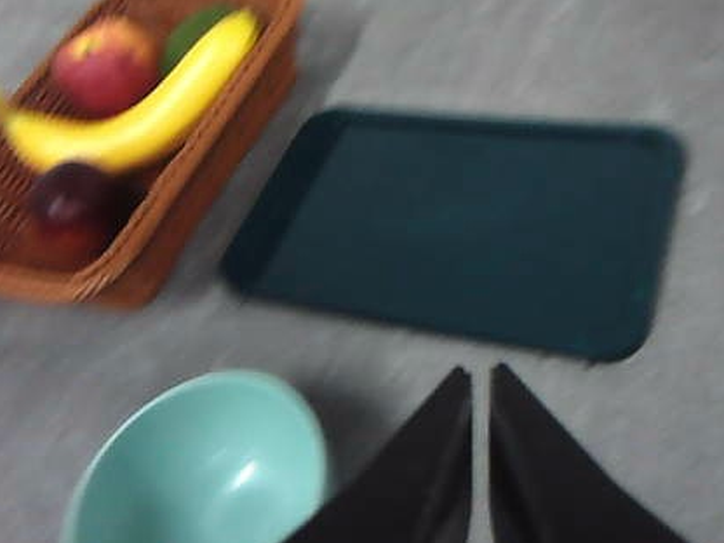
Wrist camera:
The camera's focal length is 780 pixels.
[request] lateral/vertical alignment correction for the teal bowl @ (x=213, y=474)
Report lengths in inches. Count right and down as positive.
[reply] (-5.2, 7.7)
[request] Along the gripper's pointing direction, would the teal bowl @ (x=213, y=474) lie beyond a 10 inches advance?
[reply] no
